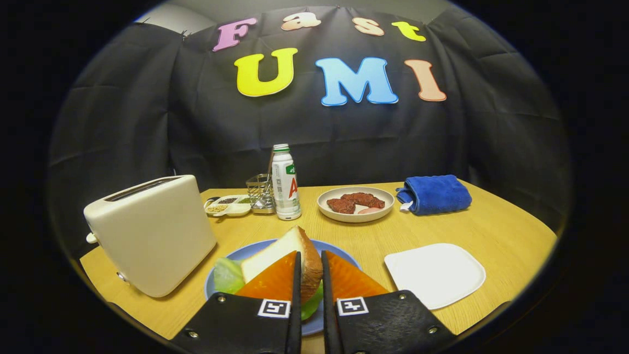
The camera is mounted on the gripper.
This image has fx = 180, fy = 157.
Is it the case that pixel (432, 75) is closer to the camera than pixel (183, 263)? True or false?
Answer: False
Is it the case that pixel (371, 189) is closer to the camera than pixel (210, 164)? True or false?
Answer: True
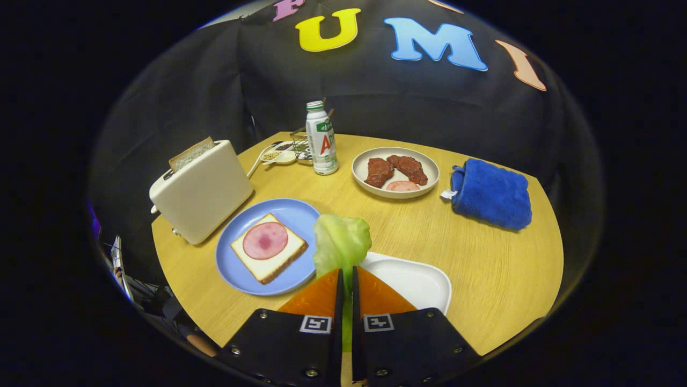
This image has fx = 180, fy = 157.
Is it the case that the round wooden desk at pixel (483, 269) is closer to the camera than the cream toaster at pixel (201, 190)? True or false?
Answer: True
Is it the case that pixel (487, 209) is closer to the camera than the blue plate at pixel (241, 272)? True or false?
Answer: False
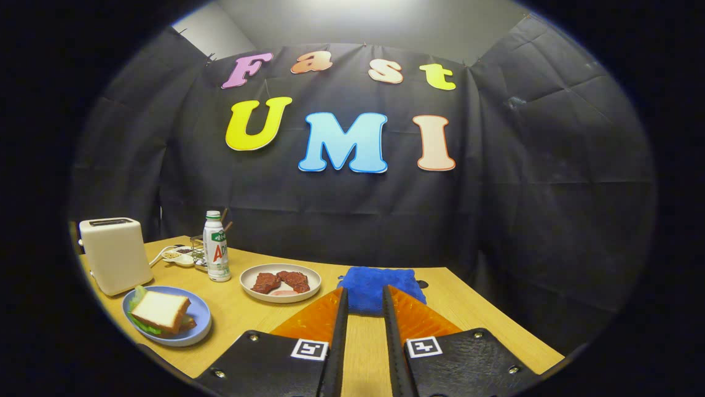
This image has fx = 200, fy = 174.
Is it the case that pixel (510, 170) is closer to the camera than the wooden table at pixel (256, 314)? True or false?
Answer: False
Is it the case that pixel (353, 100) is closer to the camera than the white tray at pixel (249, 281)? True or false?
Answer: False
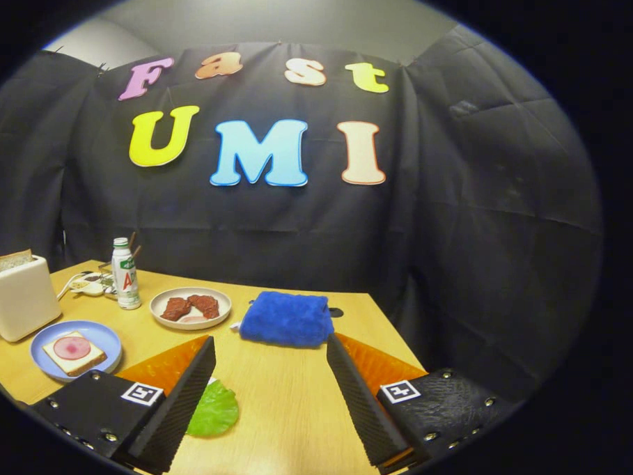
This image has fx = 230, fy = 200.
Is it the case that the wooden table at pixel (281, 406) is closer to the camera than the blue cloth at pixel (287, 319)? True or false?
Answer: True
Is it the case that the green leaf at pixel (215, 409) is closer to the camera than the small bottle at pixel (125, 274)? True or false?
Answer: True
